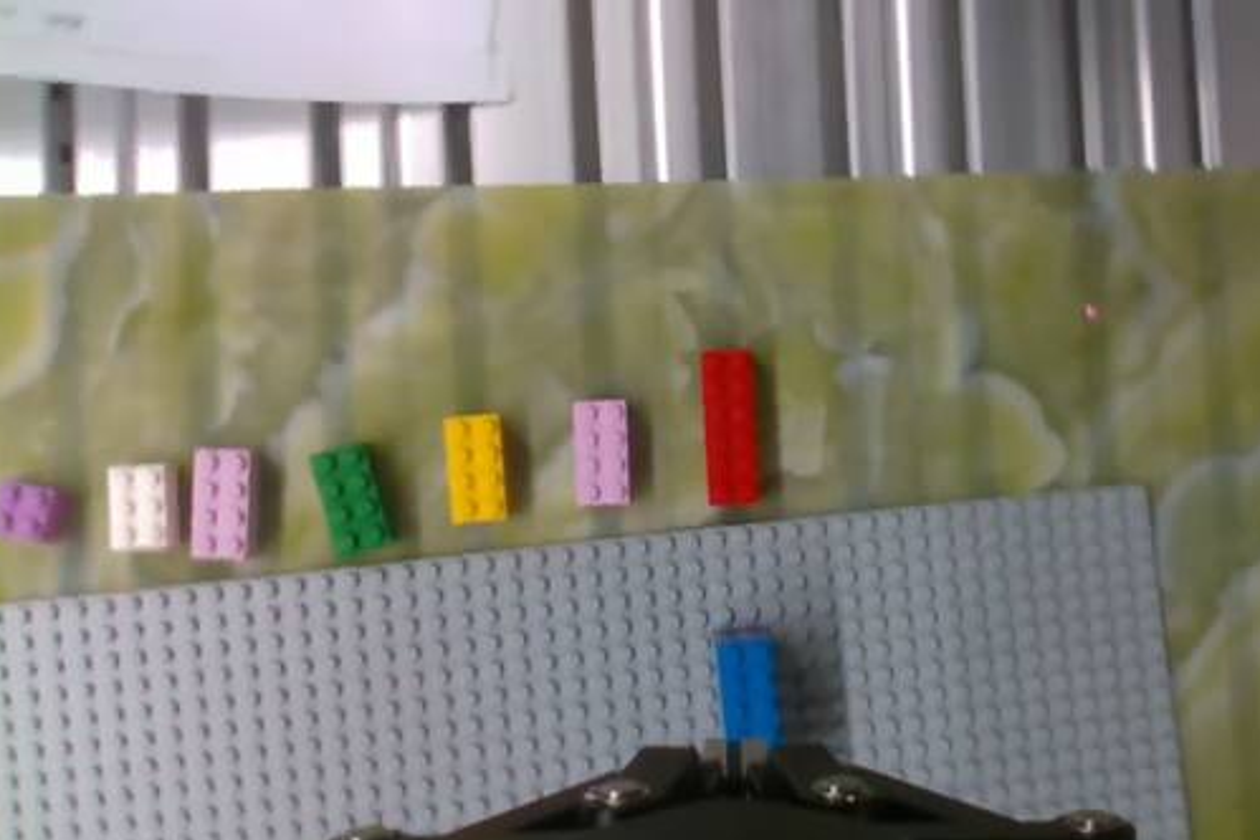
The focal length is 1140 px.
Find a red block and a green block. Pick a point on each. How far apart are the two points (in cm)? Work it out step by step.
Red block: pixel (727, 365), depth ≈ 34.5 cm
Green block: pixel (345, 471), depth ≈ 33.9 cm
Difference across the image ≈ 11.7 cm
Depth difference = 34.5 - 33.9 = 0.6 cm
Total distance = √(difference across the image² + depth difference²) = √(11.7² + 0.6²) = 11.7 cm
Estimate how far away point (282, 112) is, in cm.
35.3
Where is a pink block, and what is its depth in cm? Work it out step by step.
Position in the image: (598, 416)
Opposite edges: (599, 400), (605, 504)
Apparent size = √((605 - 599)² + (504 - 400)²) = 104 px
Actual size ≈ 3.1 cm
Depth = focal length · actual size / apparent size = 1140 · 3.1 / 104 = 34.0 cm
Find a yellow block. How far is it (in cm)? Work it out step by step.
Position in the image: (479, 504)
Opposite edges: (471, 418), (480, 522)
Apparent size = √((480 - 471)² + (522 - 418)²) = 104 px
Actual size ≈ 3.1 cm
Depth = focal length · actual size / apparent size = 1140 · 3.1 / 104 = 34.0 cm
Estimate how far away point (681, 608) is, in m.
0.35
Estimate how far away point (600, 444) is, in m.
0.34
